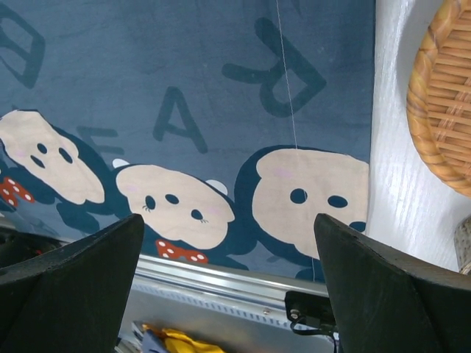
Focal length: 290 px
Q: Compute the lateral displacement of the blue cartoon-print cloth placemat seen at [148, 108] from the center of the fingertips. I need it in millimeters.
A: 67 mm to the left
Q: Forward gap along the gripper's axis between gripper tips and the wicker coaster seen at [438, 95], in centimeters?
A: About 4.8 cm
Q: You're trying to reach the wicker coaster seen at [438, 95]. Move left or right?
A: Right
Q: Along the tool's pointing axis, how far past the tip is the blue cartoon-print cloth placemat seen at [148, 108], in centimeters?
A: About 11.4 cm
